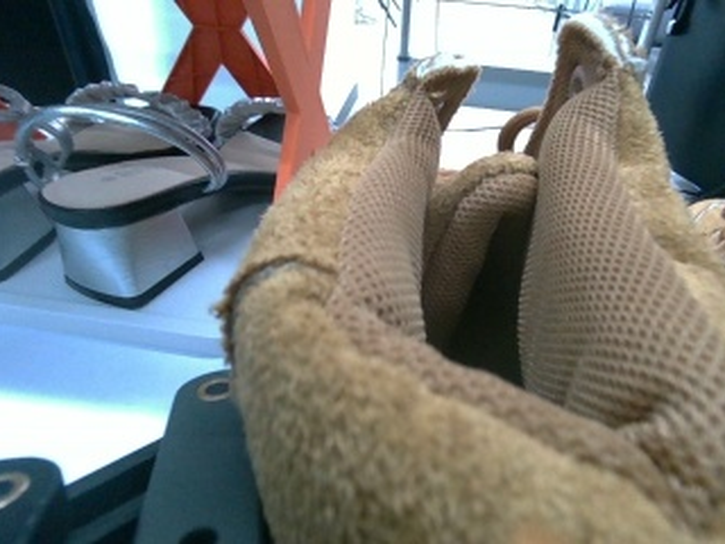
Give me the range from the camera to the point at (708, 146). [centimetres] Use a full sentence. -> From the lens, the point at (708, 146) is about 137.1 cm away.
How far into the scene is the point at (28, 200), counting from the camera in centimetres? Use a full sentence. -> From the lens, the point at (28, 200) is about 27.3 cm away.
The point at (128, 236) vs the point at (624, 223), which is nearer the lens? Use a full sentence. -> Checking the point at (128, 236) against the point at (624, 223), the one with less depth is the point at (624, 223).
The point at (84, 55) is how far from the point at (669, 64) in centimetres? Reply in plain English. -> Straight-line distance, the point at (669, 64) to the point at (84, 55): 179.1 cm.
